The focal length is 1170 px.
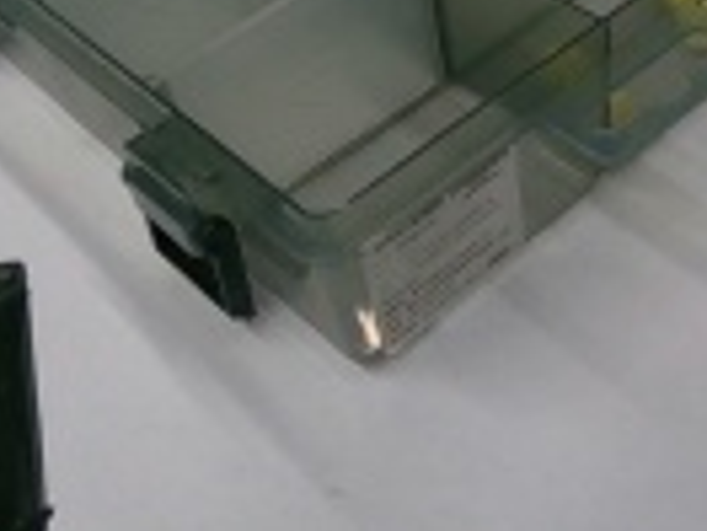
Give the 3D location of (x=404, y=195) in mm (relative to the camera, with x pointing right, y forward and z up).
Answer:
(8, 180, 11)

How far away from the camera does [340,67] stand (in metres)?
0.230

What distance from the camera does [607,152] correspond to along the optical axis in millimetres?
219

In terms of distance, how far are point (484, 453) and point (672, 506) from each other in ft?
0.104

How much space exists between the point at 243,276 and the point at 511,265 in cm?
5.0

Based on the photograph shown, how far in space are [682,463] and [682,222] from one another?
0.174 feet

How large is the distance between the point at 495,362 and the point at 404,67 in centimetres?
7.1

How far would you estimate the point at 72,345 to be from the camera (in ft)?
0.741

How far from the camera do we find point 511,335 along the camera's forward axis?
0.208 meters

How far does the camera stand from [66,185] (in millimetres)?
257

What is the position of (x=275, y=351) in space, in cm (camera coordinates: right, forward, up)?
(-1.3, 21.6, -1.5)

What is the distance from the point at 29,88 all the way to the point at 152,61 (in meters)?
0.037

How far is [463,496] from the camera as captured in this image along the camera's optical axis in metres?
0.188

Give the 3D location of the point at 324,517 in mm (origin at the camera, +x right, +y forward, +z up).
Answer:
(-4, 191, -40)

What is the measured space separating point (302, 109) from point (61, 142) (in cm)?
6.5

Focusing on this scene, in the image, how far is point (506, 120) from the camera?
0.187 m

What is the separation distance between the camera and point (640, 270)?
21.2 cm

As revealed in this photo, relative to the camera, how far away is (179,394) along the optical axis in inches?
8.39
